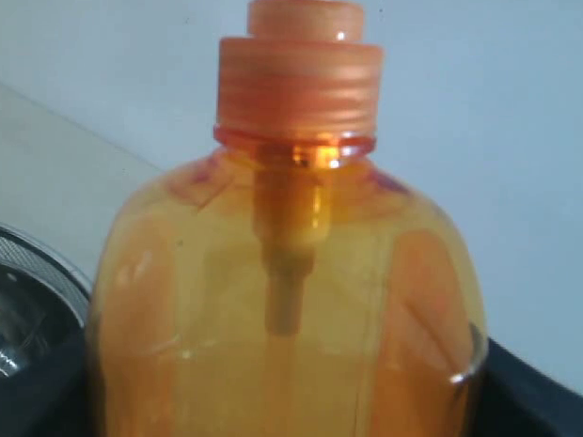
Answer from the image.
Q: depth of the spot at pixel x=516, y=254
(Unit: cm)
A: roughly 47.0 centimeters
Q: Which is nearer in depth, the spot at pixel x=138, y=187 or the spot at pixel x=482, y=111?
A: the spot at pixel x=482, y=111
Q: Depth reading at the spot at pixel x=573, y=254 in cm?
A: roughly 45.5 centimeters
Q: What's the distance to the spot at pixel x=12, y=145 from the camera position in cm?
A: roughly 47.2 centimeters
